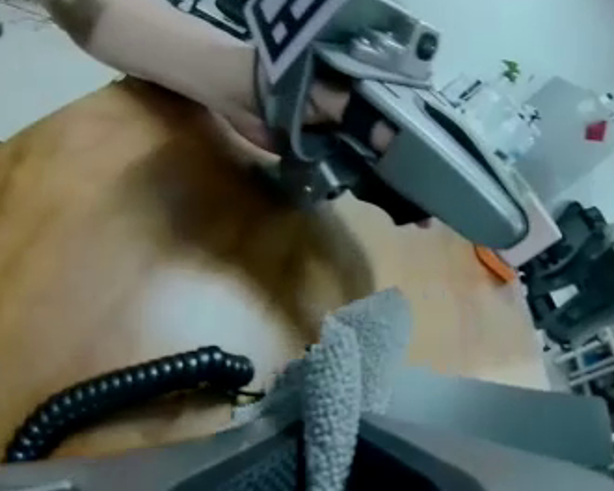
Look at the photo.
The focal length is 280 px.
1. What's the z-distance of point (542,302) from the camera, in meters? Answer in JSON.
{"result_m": 1.468}
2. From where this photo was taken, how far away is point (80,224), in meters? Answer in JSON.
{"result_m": 0.129}
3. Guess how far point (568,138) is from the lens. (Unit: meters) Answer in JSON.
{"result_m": 1.498}
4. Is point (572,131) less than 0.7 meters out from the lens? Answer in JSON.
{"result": false}
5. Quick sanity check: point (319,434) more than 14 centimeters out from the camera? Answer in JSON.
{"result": false}
